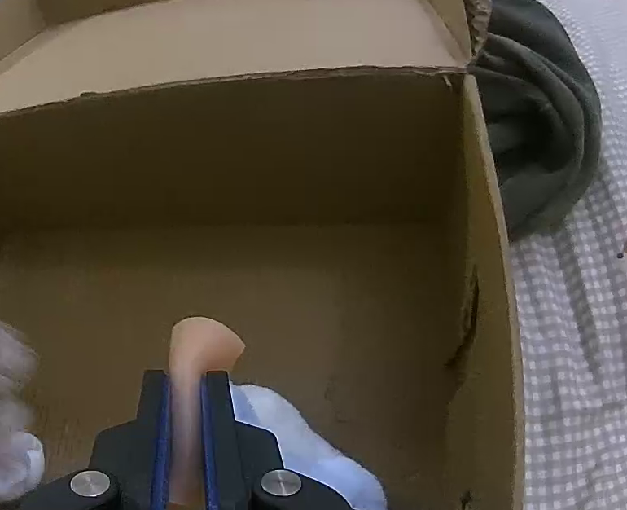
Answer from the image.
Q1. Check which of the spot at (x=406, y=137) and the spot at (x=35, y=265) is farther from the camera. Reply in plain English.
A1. The spot at (x=35, y=265) lies farther out.

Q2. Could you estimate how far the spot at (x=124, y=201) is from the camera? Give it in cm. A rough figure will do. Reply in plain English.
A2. The depth is 26 cm.

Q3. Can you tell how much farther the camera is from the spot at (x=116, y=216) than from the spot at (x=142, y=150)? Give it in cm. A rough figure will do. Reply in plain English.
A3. Depth difference is 5 cm.

